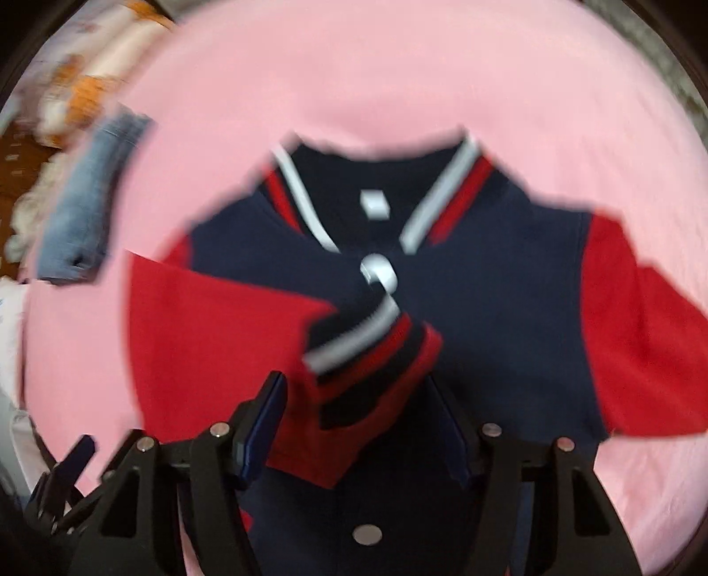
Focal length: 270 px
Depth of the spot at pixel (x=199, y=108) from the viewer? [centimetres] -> 22.0 cm.
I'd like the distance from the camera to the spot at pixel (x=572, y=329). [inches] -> 4.3 in.
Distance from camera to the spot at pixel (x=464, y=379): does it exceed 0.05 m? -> Yes.
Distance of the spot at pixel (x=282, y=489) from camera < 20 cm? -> Yes.
